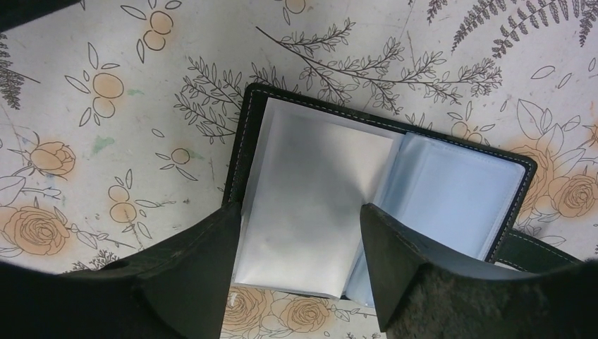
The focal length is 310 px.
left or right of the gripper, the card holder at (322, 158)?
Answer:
Right, judging by the image.
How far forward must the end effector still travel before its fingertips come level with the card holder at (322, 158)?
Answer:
0.7 inches.
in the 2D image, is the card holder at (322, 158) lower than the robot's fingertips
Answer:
No.
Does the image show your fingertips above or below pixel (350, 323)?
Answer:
The fingertips appear above pixel (350, 323) in the image.
